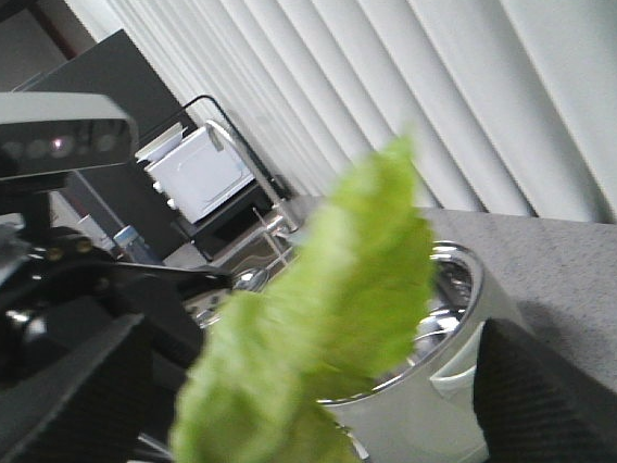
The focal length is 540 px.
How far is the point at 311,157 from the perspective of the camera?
141.4 centimetres

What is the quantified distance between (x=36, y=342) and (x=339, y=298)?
11.9cm

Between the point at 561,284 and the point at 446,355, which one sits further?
the point at 561,284

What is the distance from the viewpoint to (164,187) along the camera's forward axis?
1855 millimetres

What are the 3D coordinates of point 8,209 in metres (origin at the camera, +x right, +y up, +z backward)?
(-0.118, 0.009, -0.215)

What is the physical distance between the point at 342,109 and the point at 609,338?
26.72 inches

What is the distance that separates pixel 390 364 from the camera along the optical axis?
12.7 centimetres

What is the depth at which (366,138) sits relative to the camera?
1.074 meters

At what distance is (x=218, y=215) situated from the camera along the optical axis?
5.980ft

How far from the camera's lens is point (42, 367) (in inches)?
7.09

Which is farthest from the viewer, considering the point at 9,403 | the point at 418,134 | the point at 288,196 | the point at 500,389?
the point at 288,196

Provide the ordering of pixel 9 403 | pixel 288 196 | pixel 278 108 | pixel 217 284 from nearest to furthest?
pixel 9 403 < pixel 217 284 < pixel 278 108 < pixel 288 196

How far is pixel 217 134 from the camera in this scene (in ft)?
5.087

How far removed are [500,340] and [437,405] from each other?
37.8cm

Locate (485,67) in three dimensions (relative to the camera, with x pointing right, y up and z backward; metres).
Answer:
(0.222, 0.206, -0.669)

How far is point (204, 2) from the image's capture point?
50.20 inches

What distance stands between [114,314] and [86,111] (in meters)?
0.080

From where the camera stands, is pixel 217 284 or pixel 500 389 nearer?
pixel 500 389

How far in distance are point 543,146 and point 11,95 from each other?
25.22 inches

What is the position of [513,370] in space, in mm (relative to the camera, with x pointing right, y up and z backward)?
(38, -26, -100)

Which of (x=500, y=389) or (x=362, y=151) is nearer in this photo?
(x=500, y=389)

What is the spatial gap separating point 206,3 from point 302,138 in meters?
0.388

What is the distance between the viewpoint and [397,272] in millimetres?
119
